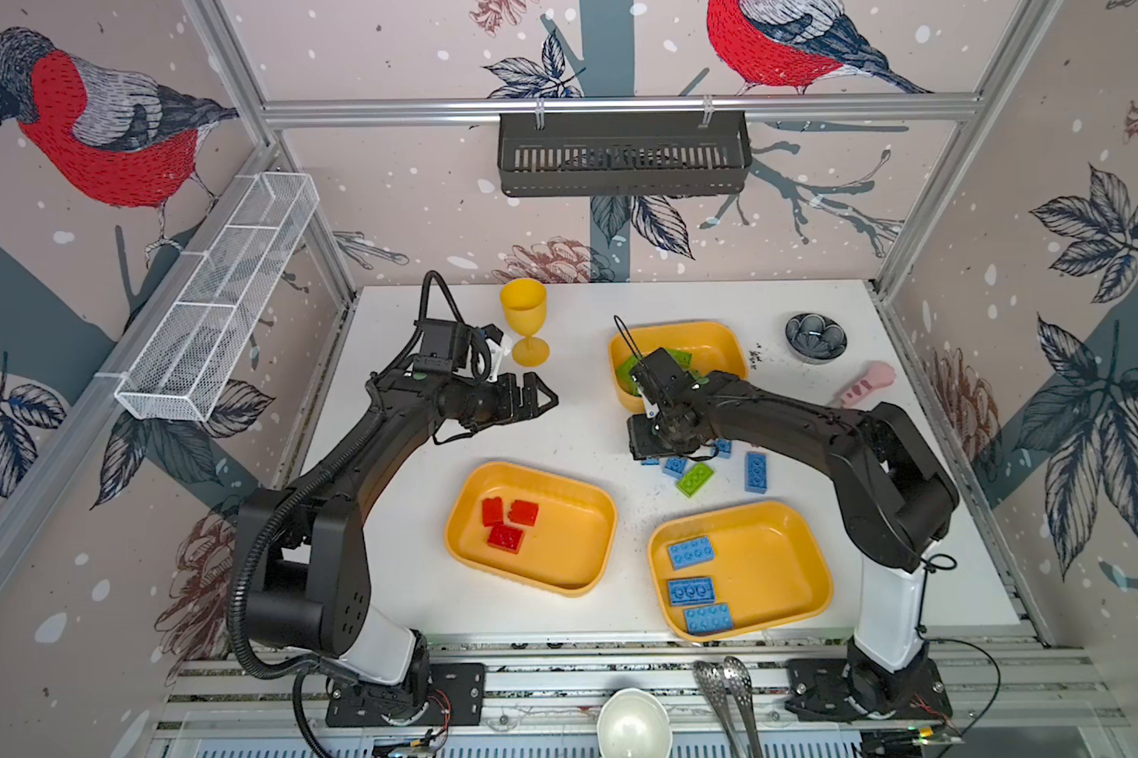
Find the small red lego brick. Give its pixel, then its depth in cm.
(491, 509), 91.0 cm
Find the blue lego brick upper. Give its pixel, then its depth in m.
(702, 589), 0.814 m
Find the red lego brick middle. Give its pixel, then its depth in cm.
(523, 512), 90.2 cm
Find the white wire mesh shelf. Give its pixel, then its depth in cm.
(278, 207), 94.9 cm
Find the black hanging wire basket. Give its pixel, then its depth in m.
(538, 157), 0.972 m
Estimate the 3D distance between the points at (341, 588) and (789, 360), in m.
0.899
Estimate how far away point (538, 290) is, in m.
1.028
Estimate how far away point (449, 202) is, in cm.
113.1
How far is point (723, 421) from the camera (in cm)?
66.9
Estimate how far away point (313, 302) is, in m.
1.178
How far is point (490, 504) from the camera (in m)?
0.921
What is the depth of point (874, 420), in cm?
55.3
